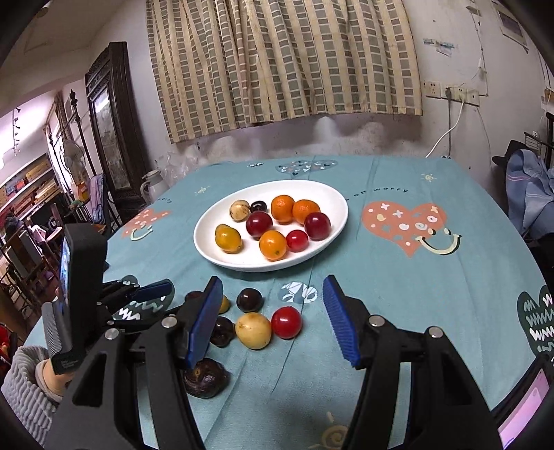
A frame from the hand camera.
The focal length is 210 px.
Given the thermos at column 152, row 187 and the spot at pixel column 423, row 176, the farther one from the lens is the thermos at column 152, row 187.
The white plate at column 332, row 200 lies at a distance from the wrinkled dark fruit at column 205, row 378 of about 32.3 centimeters.
The estimated depth of the white plate at column 332, row 200 from the camera is 36.1 centimeters.
In this image, the depth of the large yellow fruit at column 253, row 330 is roughly 18.2 centimeters.
By my estimate, the red tomato at column 286, row 322 is 19.1 centimeters from the camera.
Looking at the wrinkled dark fruit at column 205, row 378 and the spot at pixel column 432, row 199, the camera sits closer to the wrinkled dark fruit at column 205, row 378.
